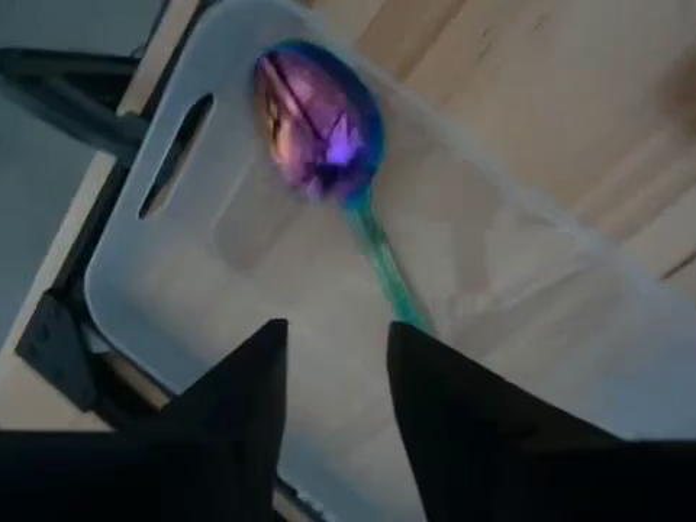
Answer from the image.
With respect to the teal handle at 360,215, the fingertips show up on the left side of the frame.
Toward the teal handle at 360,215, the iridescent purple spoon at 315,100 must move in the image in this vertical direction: down.
